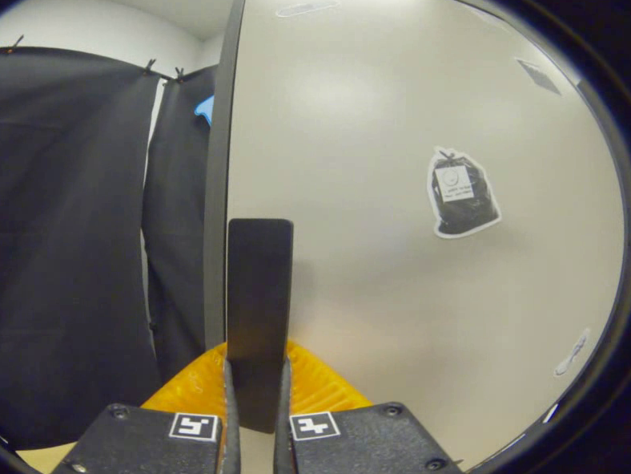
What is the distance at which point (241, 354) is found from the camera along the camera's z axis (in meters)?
0.100

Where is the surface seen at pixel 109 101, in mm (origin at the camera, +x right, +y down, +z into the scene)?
(-530, -447, 445)

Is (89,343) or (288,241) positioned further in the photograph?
(89,343)

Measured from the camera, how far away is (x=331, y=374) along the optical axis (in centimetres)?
9.4

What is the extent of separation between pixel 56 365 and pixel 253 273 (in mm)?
616

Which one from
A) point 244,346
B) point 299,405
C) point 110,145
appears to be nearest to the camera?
point 299,405

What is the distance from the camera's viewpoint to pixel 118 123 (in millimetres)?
481

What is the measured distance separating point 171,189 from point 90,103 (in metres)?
0.384

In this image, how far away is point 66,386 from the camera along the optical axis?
0.272 m

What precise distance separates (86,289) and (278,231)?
568mm

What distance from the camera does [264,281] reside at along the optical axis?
0.101 meters

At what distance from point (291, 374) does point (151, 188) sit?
0.695 m

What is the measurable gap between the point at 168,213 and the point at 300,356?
626 millimetres

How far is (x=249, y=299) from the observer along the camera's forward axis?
3.96 inches

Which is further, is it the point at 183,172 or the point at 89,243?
the point at 183,172

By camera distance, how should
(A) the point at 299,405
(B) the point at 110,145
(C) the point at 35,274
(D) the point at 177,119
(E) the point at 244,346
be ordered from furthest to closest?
1. (D) the point at 177,119
2. (B) the point at 110,145
3. (C) the point at 35,274
4. (E) the point at 244,346
5. (A) the point at 299,405

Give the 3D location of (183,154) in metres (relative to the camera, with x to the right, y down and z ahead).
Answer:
(-0.351, -0.267, 0.613)

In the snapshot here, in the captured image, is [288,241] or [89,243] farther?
[89,243]

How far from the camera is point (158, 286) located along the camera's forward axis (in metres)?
0.582

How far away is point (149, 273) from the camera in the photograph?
57.4cm

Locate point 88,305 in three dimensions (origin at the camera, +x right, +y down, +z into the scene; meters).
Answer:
(-0.487, 0.174, 0.383)

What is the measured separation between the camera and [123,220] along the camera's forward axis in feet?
1.653
